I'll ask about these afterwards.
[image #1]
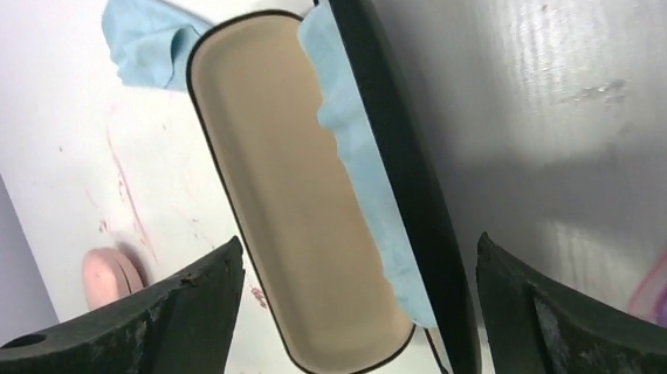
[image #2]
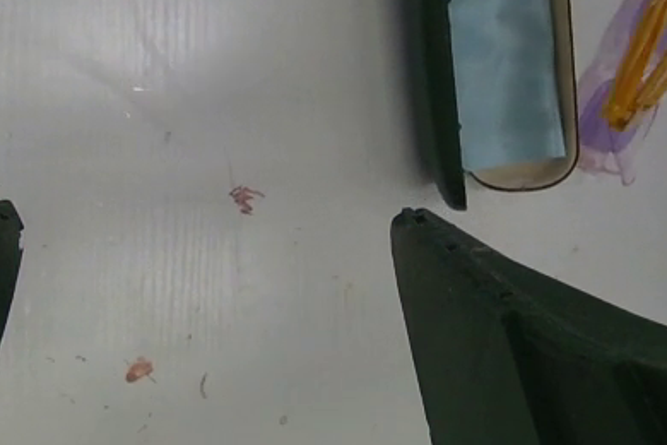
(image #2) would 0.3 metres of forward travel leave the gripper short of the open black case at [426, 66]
no
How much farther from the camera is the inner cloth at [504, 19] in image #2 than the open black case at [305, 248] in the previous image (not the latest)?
0.165 metres
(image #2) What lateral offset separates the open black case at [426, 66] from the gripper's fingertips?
0.097 metres right
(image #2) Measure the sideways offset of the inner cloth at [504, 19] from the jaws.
0.153 metres right
